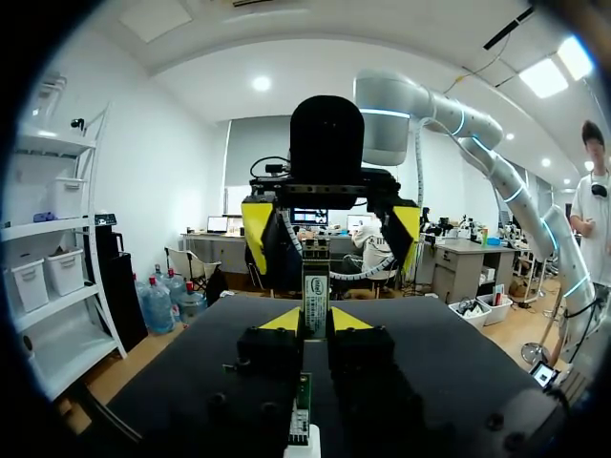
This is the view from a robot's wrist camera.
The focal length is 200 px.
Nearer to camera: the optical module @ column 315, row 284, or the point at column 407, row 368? Closer: the optical module @ column 315, row 284
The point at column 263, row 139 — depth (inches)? Roughly 112.3 in from the viewpoint.
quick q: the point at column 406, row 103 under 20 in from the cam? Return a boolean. true
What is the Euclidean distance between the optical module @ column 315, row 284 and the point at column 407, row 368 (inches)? Around 11.9 in, point to point.
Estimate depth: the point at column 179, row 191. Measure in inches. Depth: 84.4 in.
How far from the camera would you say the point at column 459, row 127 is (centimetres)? Around 28.3 cm.
